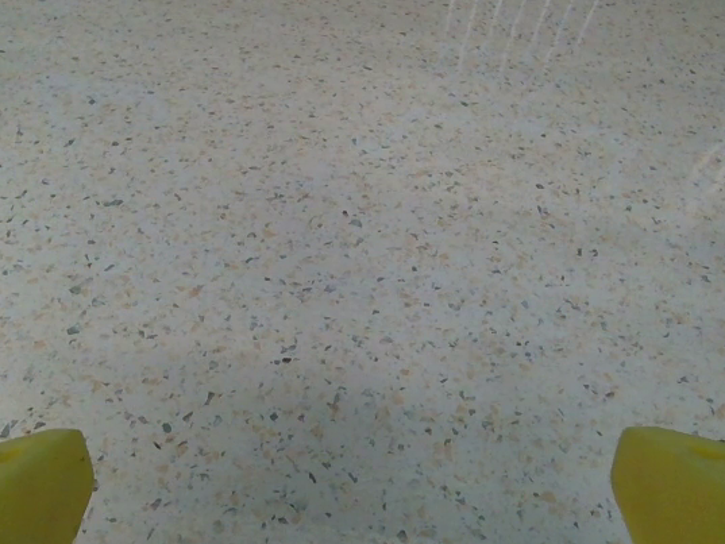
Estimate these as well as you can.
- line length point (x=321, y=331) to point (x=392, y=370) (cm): 2.8
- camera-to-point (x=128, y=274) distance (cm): 19.5
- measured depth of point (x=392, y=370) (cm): 18.3
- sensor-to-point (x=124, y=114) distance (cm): 25.0
